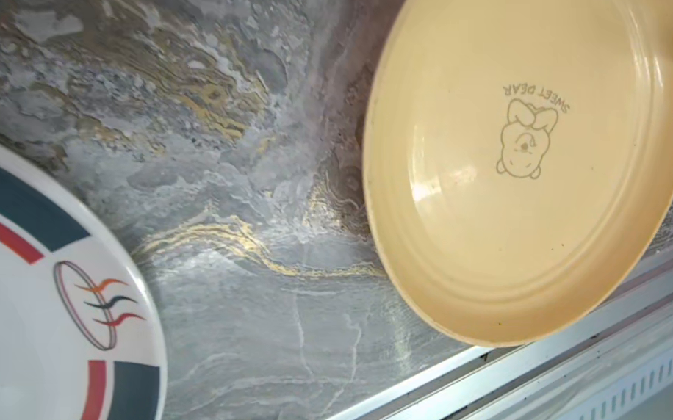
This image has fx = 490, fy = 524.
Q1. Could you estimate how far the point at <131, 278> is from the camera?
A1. about 18.9 centimeters

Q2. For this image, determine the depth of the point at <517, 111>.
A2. about 23.7 centimeters

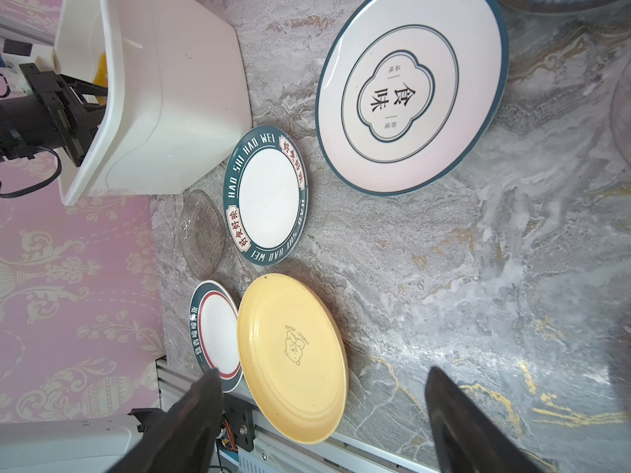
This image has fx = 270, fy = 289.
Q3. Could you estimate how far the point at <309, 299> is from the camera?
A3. about 34.5 centimeters

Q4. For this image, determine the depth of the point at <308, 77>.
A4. about 33.0 centimeters

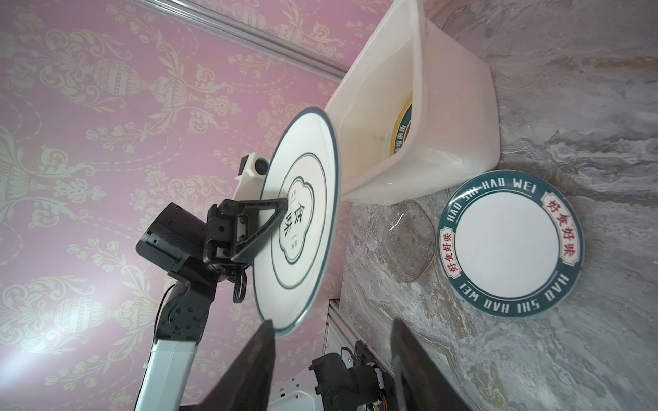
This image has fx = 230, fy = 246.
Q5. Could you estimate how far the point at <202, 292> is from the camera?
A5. about 30.8 centimeters

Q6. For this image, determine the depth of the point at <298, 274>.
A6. about 18.7 centimeters

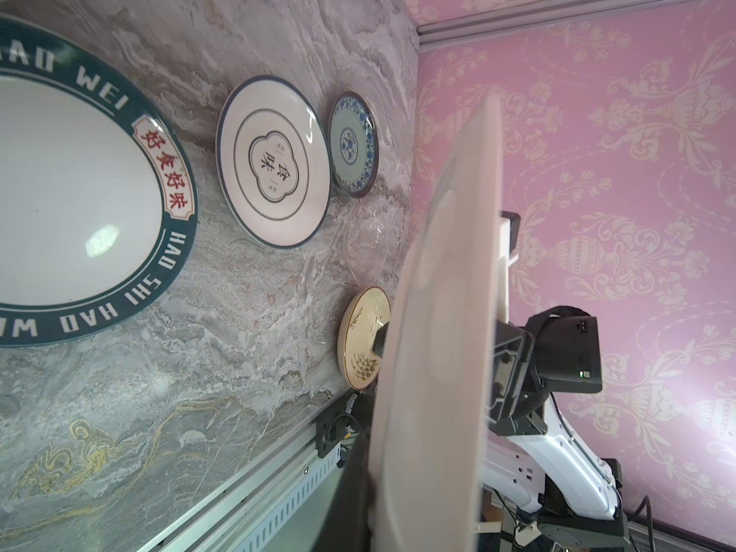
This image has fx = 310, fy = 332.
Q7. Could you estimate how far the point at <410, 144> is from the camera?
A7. about 73.3 centimeters

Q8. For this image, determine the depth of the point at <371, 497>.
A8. about 7.2 centimeters

